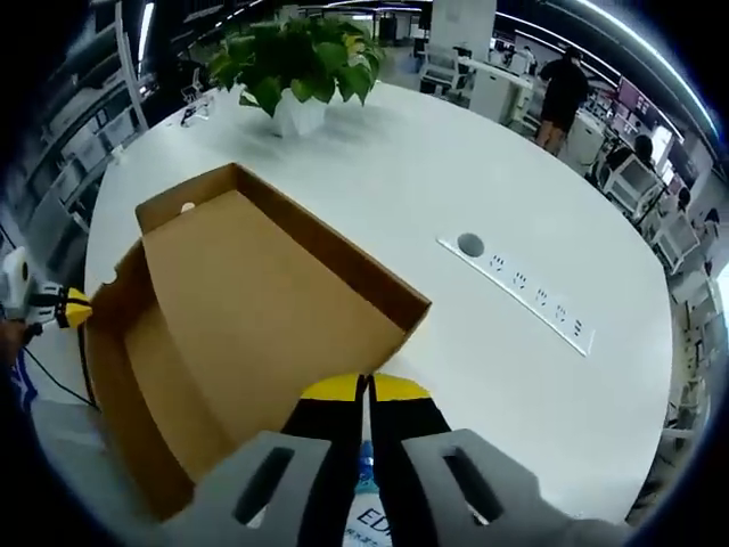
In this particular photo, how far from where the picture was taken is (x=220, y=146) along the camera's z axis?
48.1 centimetres

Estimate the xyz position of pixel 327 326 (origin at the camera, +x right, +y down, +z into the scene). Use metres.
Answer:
(-0.029, 0.043, 0.177)

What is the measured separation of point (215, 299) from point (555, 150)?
9.289ft

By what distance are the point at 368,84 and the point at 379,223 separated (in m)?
0.296

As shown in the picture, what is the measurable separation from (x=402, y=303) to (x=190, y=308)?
0.176 metres

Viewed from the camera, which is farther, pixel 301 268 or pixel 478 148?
pixel 478 148

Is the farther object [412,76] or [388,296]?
[412,76]

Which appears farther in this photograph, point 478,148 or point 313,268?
point 478,148

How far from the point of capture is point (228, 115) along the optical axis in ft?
2.050

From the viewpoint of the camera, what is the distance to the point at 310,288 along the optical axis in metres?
0.197

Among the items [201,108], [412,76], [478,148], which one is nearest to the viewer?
[478,148]

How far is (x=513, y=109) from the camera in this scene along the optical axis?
2.033m

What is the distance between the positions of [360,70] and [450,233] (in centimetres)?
35.0

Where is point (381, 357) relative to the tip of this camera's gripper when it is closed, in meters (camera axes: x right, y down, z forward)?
(0.000, 0.008, 0.038)

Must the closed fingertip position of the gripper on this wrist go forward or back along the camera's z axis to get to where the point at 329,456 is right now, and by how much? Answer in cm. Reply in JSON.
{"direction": "back", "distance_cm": 7.6}

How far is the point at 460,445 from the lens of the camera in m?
0.049

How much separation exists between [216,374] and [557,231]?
0.526 metres

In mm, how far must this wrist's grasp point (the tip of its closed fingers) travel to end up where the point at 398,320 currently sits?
59

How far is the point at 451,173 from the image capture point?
403 millimetres

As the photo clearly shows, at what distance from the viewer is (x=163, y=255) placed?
192mm

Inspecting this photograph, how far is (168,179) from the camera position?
420 millimetres

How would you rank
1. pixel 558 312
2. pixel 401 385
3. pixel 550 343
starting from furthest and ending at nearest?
pixel 558 312
pixel 550 343
pixel 401 385

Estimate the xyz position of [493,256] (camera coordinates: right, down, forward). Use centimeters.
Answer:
(18.0, -1.7, 30.2)

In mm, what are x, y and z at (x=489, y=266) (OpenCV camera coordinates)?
(167, -4, 293)

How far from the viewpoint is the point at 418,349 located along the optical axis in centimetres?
23.7

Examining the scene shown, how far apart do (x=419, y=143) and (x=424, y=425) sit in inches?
20.65

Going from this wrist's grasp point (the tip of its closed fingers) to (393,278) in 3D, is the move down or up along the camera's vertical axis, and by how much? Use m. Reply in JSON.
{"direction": "up", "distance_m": 0.049}
